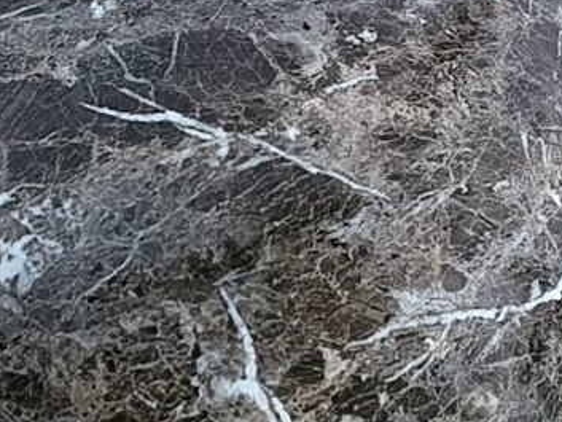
Prompt: Tell me the distance from the viewpoint to the spot at pixel <260, 419>.
A. 22.1 in
B. 34.9 in
C. 13.9 in
D. 8.8 in
Response: D

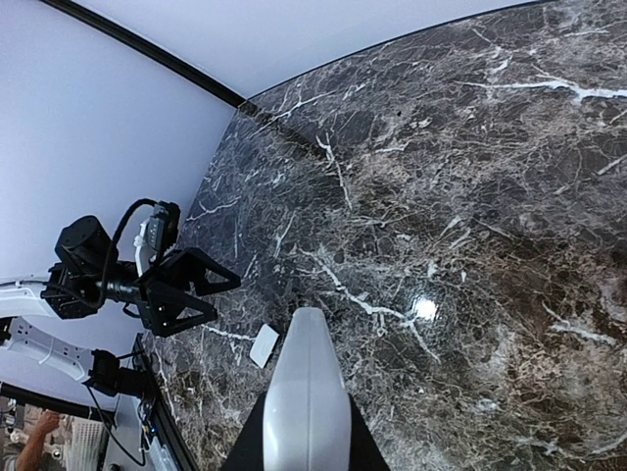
Prompt: Tell me the distance from the viewpoint to the spot at pixel <68, 216>.
A. 7.8 in
B. 27.5 in
C. 14.6 in
Response: B

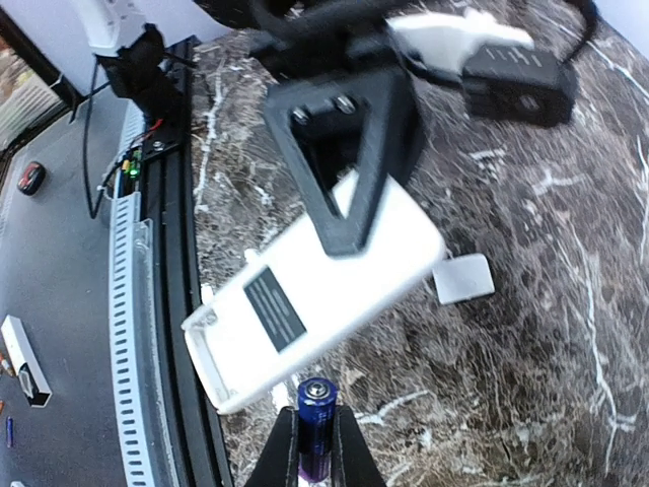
Prompt: Tell me the distance from the viewpoint to the spot at pixel <342, 148>.
A. 6.4 in
B. 9.7 in
Response: A

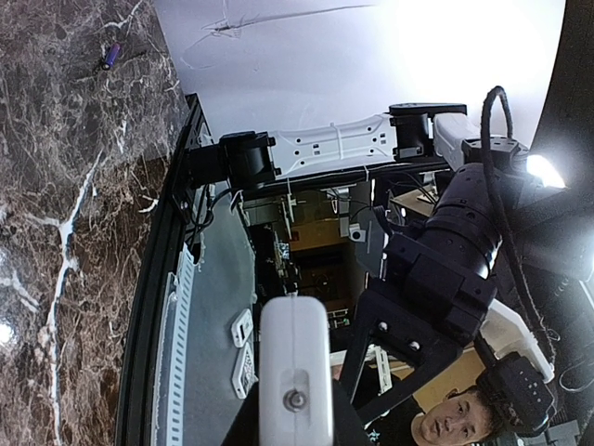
Prompt: Tell me the distance from the viewpoint to the spot at pixel <407, 272>.
A. 3.5 in
B. 6.3 in
Response: B

